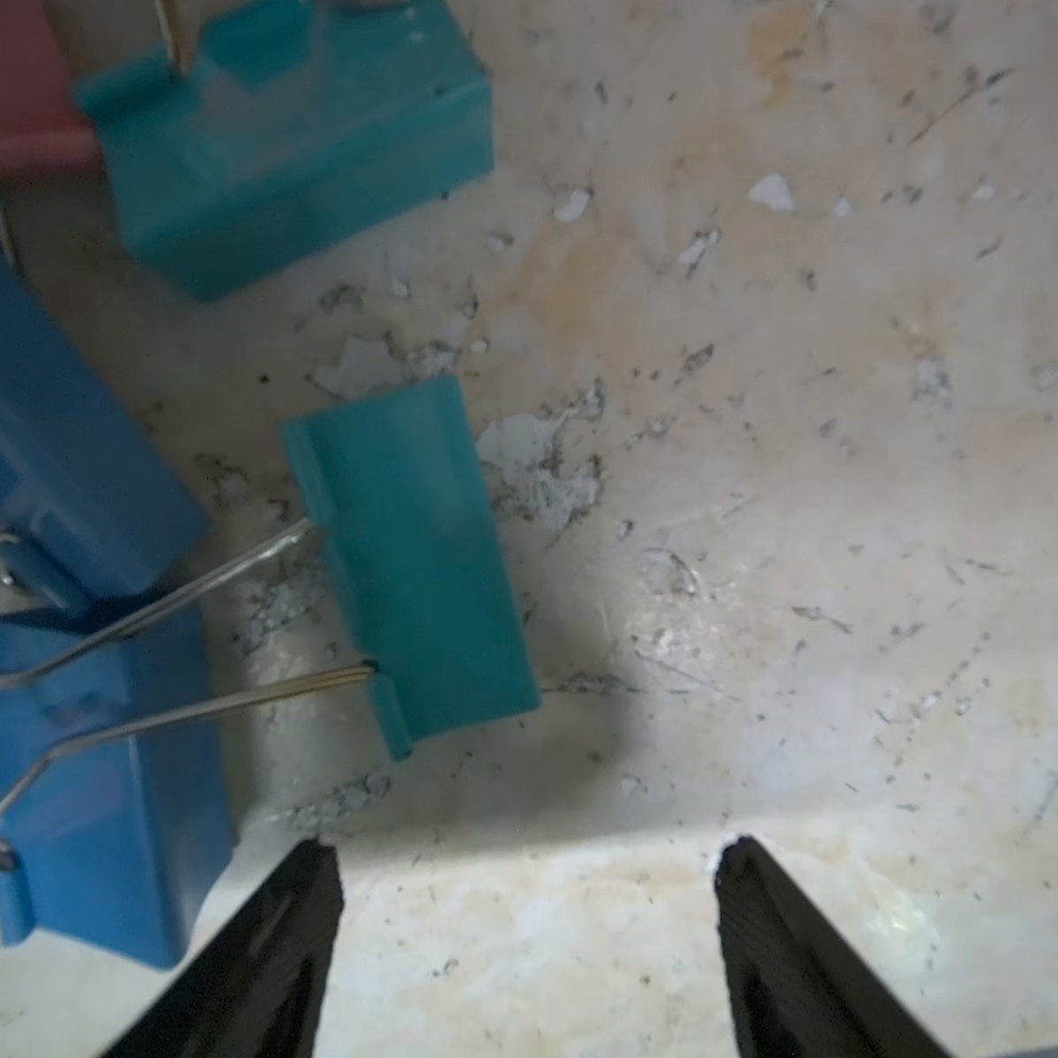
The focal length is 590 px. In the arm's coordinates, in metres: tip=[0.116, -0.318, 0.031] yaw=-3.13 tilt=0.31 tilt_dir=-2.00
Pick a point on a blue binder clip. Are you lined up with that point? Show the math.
Blue binder clip: at (103, 780)
Spot straight below the gripper: (525, 783)
Offset right in the image ~ -0.065 m
Offset up in the image ~ 0.017 m
Image right, in the arm's axes = (cos(yaw), sin(yaw)) = (cos(-3.13), sin(-3.13)) = (-1.000, -0.012)
Image up, in the arm's axes = (-sin(yaw), cos(yaw)) = (0.012, -1.000)
Move = offset right * image right + offset up * image up = -0.065 * (-1.000, -0.012) + 0.017 * (0.012, -1.000) = (0.065, -0.016) m
New position = tip + move = (0.116, -0.318) + (0.065, -0.016) = (0.181, -0.334) m
Distance to move = sqrt(0.065**2 + (-0.016)**2) = 0.067 m
Lined up (within 0.02 m)? 0.067 >= 0.02, so no
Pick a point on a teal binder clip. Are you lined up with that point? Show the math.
Teal binder clip: at (414, 569)
Spot straight below the gripper: (525, 783)
Offset right in the image ~ -0.018 m
Offset up in the image ~ 0.044 m
Image right, in the arm's axes = (cos(yaw), sin(yaw)) = (cos(-3.13), sin(-3.13)) = (-1.000, -0.012)
Image up, in the arm's axes = (-sin(yaw), cos(yaw)) = (0.012, -1.000)
Move = offset right * image right + offset up * image up = -0.018 * (-1.000, -0.012) + 0.044 * (0.012, -1.000) = (0.019, -0.044) m
New position = tip + move = (0.116, -0.318) + (0.019, -0.044) = (0.135, -0.362) m
Distance to move = sqrt(0.019**2 + (-0.044)**2) = 0.048 m
Lined up (within 0.02 m)? 0.048 >= 0.02, so no
